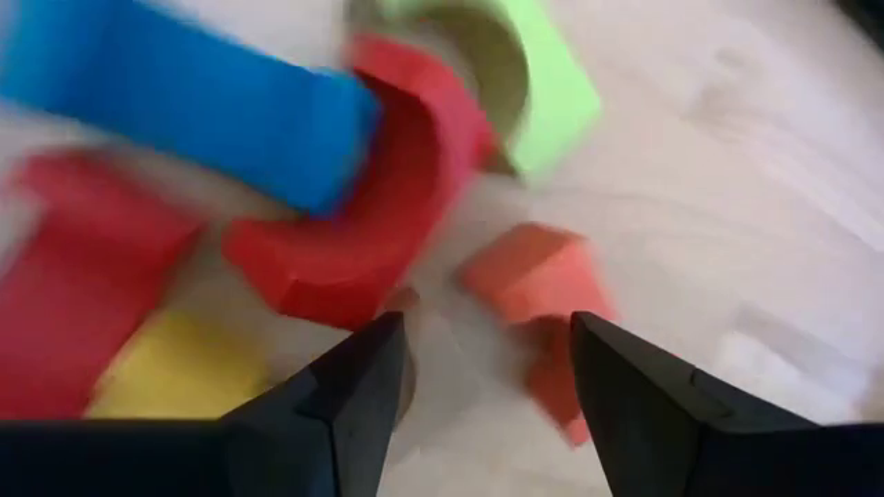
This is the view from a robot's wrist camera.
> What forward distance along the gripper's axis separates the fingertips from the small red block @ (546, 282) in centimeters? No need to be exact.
1 cm
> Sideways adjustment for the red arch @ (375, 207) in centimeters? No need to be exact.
left: 3 cm
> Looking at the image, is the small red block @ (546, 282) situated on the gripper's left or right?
right
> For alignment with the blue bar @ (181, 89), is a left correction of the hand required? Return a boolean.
true
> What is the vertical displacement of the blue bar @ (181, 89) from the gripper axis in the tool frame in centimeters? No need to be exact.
up: 5 cm
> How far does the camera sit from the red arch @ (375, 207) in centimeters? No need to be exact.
10 cm
